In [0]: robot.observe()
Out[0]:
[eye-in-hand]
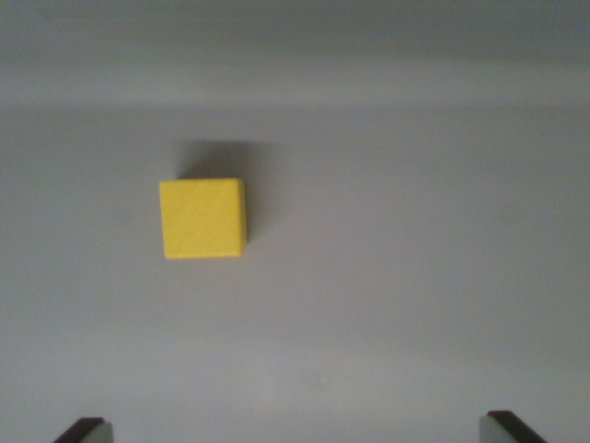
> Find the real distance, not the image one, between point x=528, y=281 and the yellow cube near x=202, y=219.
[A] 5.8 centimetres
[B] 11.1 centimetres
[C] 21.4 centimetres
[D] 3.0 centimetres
[C] 21.4 centimetres
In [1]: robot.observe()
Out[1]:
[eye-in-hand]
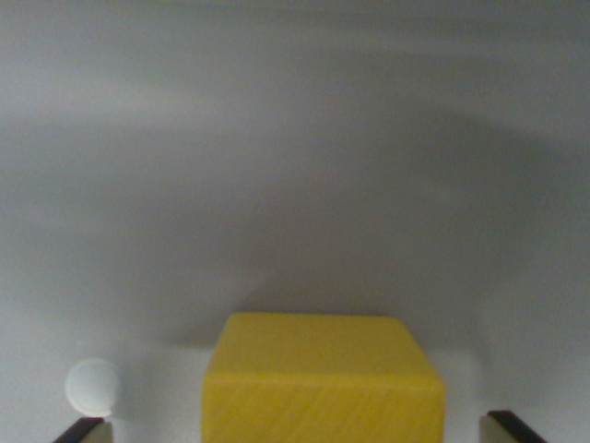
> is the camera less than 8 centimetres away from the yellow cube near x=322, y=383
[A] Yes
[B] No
[B] No
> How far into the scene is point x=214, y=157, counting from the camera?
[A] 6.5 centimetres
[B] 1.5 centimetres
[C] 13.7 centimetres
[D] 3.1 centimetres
[C] 13.7 centimetres
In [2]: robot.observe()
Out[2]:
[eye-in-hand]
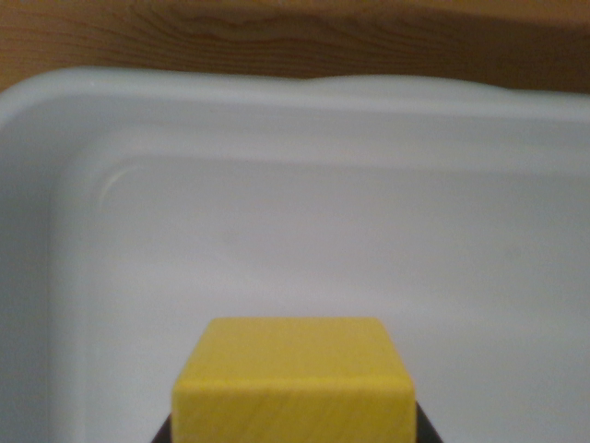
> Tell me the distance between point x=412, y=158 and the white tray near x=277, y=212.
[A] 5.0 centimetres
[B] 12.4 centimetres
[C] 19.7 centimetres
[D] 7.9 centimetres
[B] 12.4 centimetres
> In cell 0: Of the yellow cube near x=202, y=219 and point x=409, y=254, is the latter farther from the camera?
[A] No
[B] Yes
[B] Yes
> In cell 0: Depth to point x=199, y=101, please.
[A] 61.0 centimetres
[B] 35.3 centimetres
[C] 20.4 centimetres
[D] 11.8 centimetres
[B] 35.3 centimetres
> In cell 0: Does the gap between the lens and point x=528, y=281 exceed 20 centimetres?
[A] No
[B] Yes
[B] Yes
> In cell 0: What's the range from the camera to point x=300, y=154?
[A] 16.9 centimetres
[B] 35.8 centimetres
[B] 35.8 centimetres
